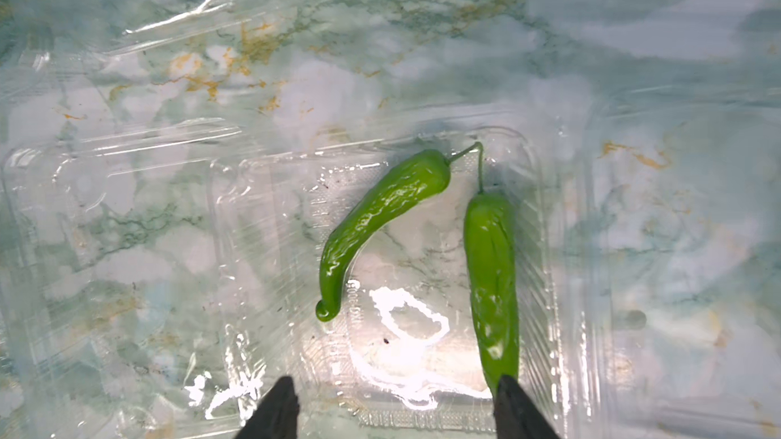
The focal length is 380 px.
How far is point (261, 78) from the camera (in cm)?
19.4
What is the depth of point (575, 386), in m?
0.180
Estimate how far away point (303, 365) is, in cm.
20.9
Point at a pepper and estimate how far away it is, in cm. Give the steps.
Location: (486, 229)
Endpoints: (469, 277), (514, 275)
Size in pixels = √((514 − 469)² + (277 − 275)²) = 45 px
Real size ≈ 1.9 cm
Distance = focal length × real size ÷ size in pixels = 380 × 1.9 ÷ 45 = 16.0 cm
